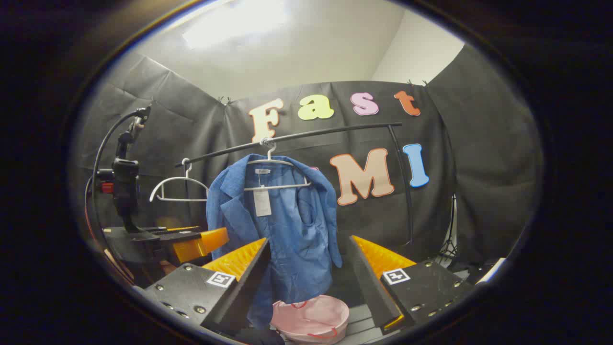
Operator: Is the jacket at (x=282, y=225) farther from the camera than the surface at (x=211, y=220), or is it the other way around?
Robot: The jacket at (x=282, y=225)
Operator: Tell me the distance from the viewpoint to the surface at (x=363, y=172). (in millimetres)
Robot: ~816 millimetres
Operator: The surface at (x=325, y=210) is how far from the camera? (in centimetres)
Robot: ~55.0 centimetres
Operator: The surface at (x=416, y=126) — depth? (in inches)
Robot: ~33.0 inches
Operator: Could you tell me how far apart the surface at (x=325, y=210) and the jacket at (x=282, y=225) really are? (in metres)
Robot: ~0.168 metres
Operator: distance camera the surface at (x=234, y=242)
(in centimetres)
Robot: ~32.5 centimetres
